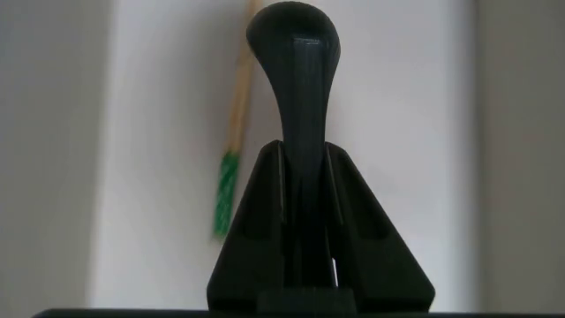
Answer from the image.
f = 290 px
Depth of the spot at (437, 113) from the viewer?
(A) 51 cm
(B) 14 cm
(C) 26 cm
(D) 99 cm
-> (C) 26 cm
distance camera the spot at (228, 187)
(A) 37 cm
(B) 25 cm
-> (B) 25 cm
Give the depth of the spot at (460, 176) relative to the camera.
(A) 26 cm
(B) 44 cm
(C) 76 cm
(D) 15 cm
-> (A) 26 cm
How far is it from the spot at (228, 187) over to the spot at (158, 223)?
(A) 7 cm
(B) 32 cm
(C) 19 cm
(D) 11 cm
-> (A) 7 cm
